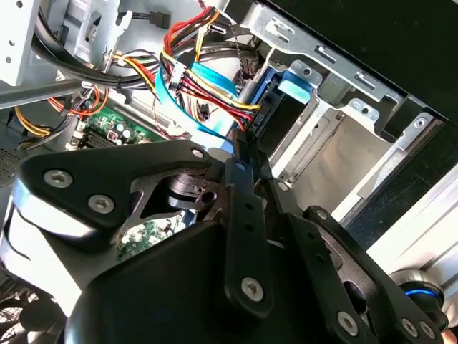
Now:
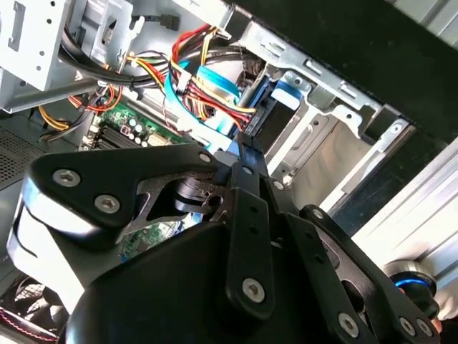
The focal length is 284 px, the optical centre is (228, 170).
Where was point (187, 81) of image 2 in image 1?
[181, 73]
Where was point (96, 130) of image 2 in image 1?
[80, 136]
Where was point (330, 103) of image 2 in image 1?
[342, 98]
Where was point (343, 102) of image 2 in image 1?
[360, 94]
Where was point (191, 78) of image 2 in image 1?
[186, 70]
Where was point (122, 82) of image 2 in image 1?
[108, 82]
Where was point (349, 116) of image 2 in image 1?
[365, 110]
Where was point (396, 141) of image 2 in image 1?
[419, 138]
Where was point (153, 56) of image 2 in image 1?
[142, 56]
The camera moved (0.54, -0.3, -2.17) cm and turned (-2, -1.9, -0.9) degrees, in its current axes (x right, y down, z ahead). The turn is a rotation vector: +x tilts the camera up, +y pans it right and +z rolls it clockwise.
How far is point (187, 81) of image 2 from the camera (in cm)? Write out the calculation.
In image 1: (181, 73)
Lens distortion: small
Without the rotation = (181, 73) rotated by (2, 1.9, 0.9) degrees = (192, 62)
Shift in y = 62 − 81 = -19 px
Pixels from centre = 62 − 170 = -108 px
Depth = (focal length × move down − pixels from centre × move ahead) ÷ shift = (284 × (-0.3) − (-108) × (-2.17)) ÷ (-19) = (-85.2 − 234.36) ÷ (-19) = -319.56 ÷ (-19) = 16.8 cm
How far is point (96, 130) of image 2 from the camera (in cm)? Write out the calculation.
In image 1: (80, 136)
Lens distortion: small
Without the rotation = (80, 136) rotated by (2, 1.9, 0.9) degrees = (92, 124)
Shift in y = 124 − 130 = -6 px, too small to triangulate
Depth by eye ≈ 33.0 cm
